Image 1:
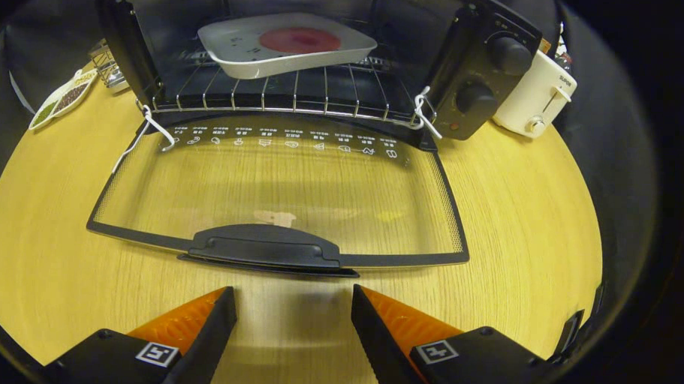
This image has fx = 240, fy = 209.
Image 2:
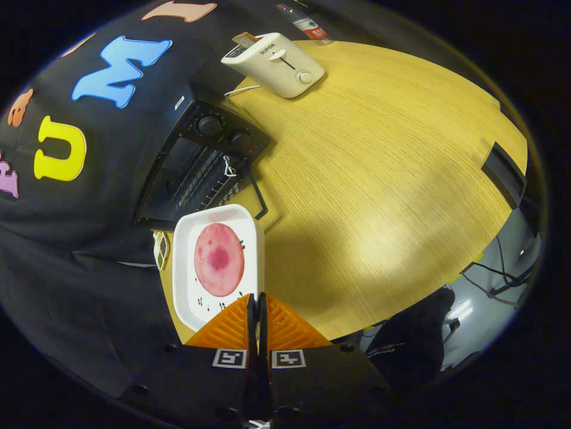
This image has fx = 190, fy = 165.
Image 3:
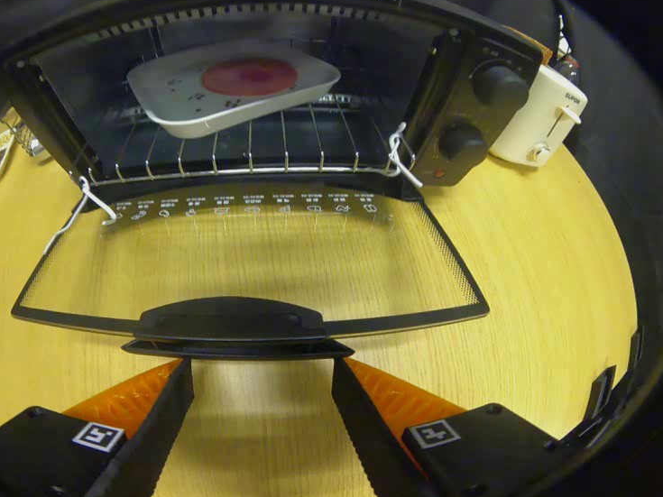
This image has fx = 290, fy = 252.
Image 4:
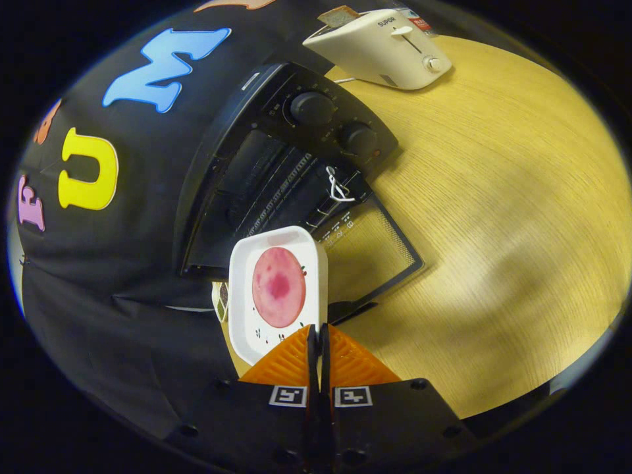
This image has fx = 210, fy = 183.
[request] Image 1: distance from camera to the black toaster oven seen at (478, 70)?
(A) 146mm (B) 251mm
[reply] A
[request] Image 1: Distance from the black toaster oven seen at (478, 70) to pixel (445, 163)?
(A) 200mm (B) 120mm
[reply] B
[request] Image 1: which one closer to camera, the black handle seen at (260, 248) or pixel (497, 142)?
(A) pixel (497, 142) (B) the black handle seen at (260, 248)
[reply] B
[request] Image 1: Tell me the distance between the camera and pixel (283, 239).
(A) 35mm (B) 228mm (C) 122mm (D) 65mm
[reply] C
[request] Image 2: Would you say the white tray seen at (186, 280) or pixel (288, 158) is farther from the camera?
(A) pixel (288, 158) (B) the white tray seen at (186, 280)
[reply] A
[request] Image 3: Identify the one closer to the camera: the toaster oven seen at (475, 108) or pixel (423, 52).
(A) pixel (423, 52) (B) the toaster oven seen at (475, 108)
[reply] A
